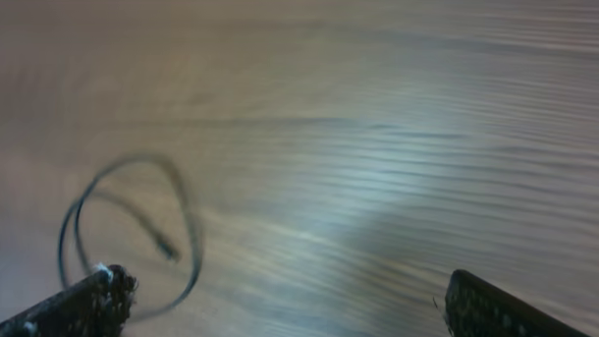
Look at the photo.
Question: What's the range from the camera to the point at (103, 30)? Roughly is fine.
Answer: 41 centimetres

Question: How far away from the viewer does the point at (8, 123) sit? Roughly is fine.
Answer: 44 centimetres

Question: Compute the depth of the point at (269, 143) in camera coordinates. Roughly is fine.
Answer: 33 centimetres

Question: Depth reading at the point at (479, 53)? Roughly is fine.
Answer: 29 centimetres

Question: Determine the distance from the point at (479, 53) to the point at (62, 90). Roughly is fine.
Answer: 50 centimetres

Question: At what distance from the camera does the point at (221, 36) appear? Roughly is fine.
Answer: 36 centimetres

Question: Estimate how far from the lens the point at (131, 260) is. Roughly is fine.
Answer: 36 centimetres

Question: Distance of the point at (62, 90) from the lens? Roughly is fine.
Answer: 42 centimetres

